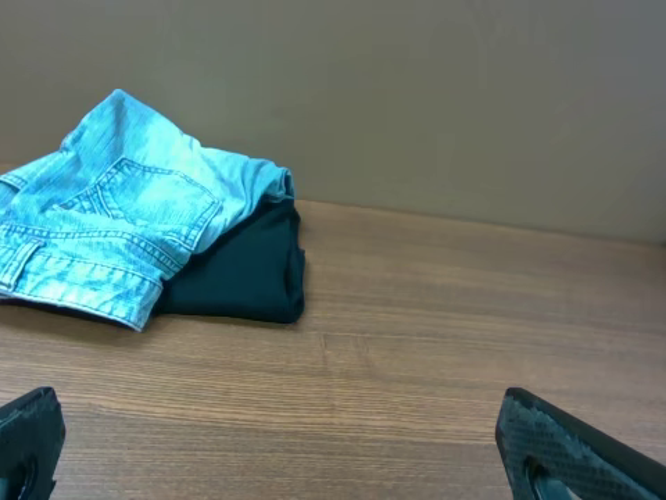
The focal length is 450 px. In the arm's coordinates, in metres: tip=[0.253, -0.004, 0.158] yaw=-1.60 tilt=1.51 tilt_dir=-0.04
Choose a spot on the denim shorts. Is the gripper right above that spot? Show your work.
Denim shorts: pixel (83, 227)
Spot straight below the gripper: below the image
Error right in the image ≈ -0.147 m
Error up in the image ≈ 0.264 m
Image right, in the arm's axes = (cos(yaw), sin(yaw)) = (cos(-1.60), sin(-1.60)) = (-0.029, -1.000)
Image up, in the arm's axes = (-sin(yaw), cos(yaw)) = (1.000, -0.029)
Move = error right × image right + error up × image up = -0.147 × (-0.029, -1.000) + 0.264 × (1.000, -0.029) = (0.268, 0.139) m
Goal = tip + move = (0.253, -0.004) + (0.268, 0.139) = (0.521, 0.135) m
Length of the move = √(0.268² + 0.139²) = 0.302 m
Lined up (within 0.02 m)? 0.302 ≥ 0.02, so no
